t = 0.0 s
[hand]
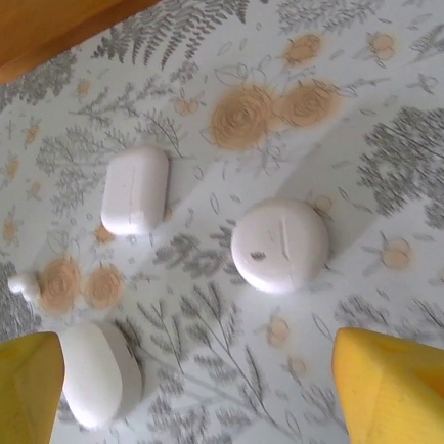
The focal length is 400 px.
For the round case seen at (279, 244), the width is 1.9 in.
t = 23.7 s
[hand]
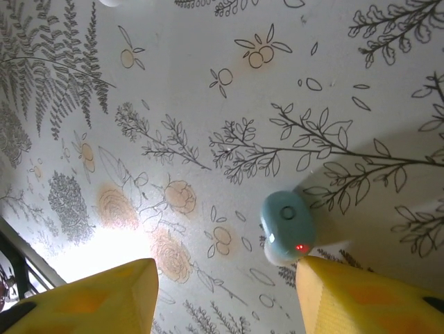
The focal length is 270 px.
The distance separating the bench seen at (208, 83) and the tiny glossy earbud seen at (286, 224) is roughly 2.2 in.
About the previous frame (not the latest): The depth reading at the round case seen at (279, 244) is 7.7 in.
